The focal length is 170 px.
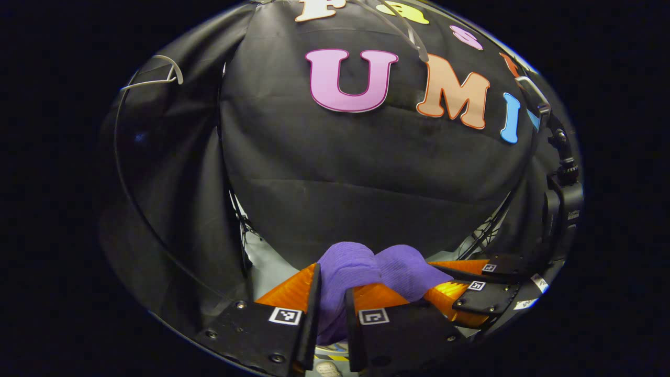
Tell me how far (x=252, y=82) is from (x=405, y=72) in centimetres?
49.8

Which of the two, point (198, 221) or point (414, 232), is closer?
point (198, 221)

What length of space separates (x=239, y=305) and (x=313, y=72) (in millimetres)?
591

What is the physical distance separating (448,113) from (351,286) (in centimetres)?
57.8

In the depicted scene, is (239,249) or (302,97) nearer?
(302,97)

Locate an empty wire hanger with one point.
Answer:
(157, 73)

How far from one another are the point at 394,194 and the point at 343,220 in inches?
8.94

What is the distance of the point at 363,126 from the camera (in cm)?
46.4

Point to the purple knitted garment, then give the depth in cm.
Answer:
(361, 272), 11.5 cm

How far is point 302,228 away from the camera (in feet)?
2.24

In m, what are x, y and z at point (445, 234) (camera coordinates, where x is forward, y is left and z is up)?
(0.605, -0.489, -0.214)

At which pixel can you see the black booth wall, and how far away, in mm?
(366, 173), 536 mm

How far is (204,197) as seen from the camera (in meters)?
0.47

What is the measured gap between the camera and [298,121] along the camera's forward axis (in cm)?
46.8

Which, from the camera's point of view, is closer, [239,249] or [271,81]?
[271,81]

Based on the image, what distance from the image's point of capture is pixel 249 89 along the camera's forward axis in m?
0.41

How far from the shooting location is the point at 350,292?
95 millimetres

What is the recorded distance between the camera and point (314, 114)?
457 mm

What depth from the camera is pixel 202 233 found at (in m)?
0.46

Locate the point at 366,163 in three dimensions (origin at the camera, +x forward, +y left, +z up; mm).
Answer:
(520, -100, 102)
